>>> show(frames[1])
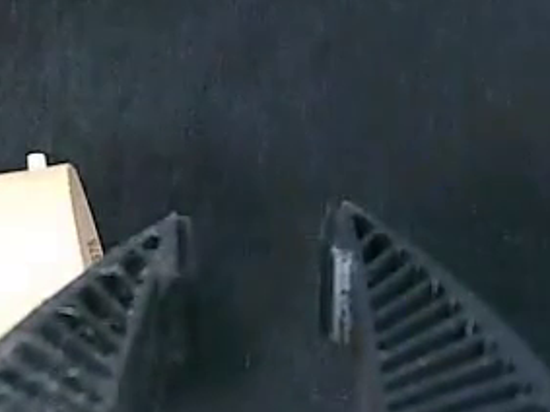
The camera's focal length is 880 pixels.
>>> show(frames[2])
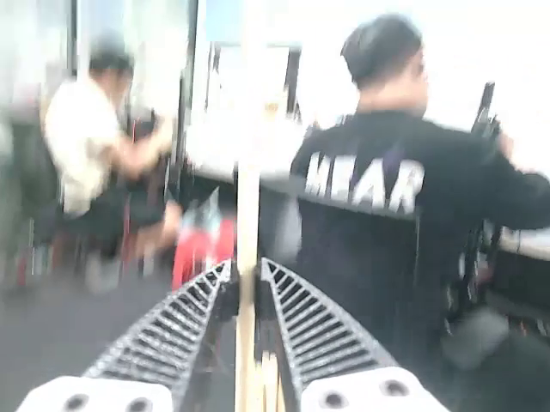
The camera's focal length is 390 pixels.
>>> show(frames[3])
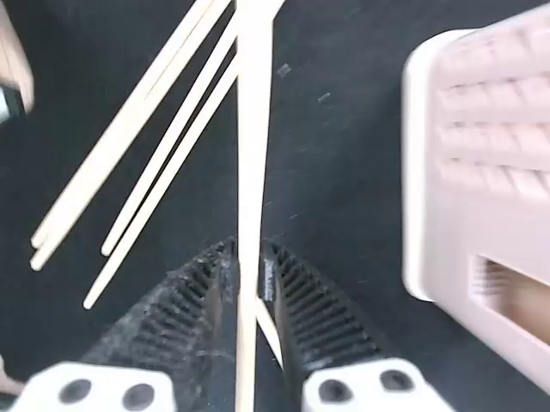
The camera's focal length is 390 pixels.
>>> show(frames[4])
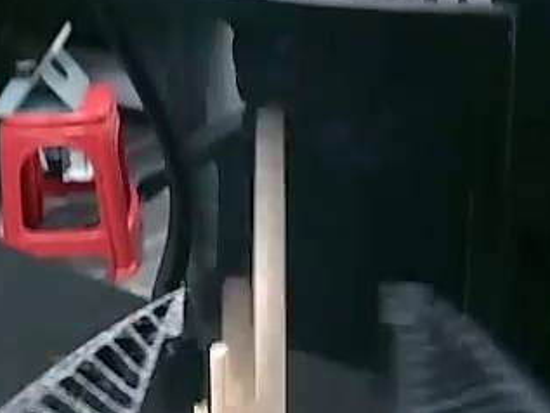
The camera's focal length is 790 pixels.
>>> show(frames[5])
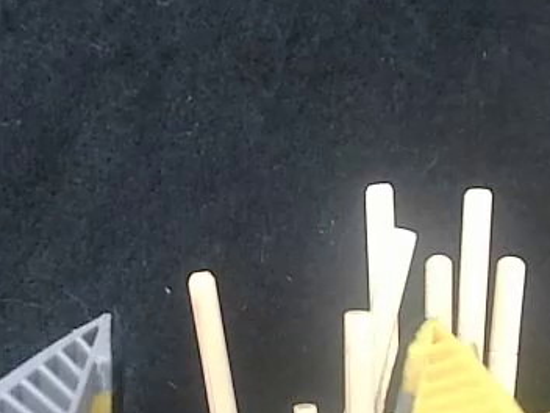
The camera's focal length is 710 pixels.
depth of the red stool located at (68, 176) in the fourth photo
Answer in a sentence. That's 1.918 meters.
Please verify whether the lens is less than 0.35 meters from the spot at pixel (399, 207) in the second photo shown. Nope.
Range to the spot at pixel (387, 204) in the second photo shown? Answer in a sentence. The camera is 0.670 meters from the spot at pixel (387, 204) in the second photo shown.
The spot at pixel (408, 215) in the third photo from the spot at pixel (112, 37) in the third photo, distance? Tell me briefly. Around 0.171 meters.
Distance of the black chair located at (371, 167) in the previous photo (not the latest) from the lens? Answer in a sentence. The camera is 0.679 meters from the black chair located at (371, 167) in the previous photo (not the latest).
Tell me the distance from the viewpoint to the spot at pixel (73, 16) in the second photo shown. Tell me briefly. About 2.023 meters.
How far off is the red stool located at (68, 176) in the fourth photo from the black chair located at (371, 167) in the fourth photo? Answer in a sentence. The distance is about 1.373 meters.
